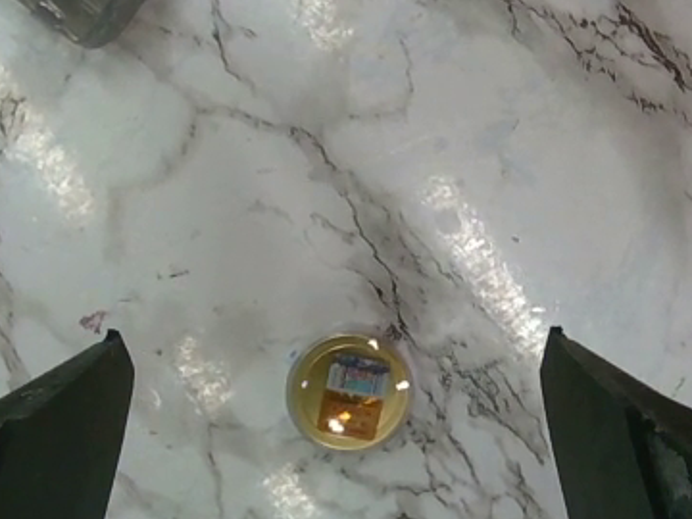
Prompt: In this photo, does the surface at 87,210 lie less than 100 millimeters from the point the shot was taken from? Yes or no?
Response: no

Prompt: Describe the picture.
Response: Two dark gripper fingers reach over a marble-patterned surface holding a small round yellowish item with a colourful rectangle in it, and part of a dark object shows at the top left.

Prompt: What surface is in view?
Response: A white marble-patterned surface with dark veins

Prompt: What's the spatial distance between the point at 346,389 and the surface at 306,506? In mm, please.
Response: roughly 48 millimeters

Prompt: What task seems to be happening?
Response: Possibly picking up a small round item

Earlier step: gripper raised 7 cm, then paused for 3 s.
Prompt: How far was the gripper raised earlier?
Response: 7 cm

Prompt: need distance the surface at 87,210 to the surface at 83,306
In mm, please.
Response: Looks like 31 millimeters.

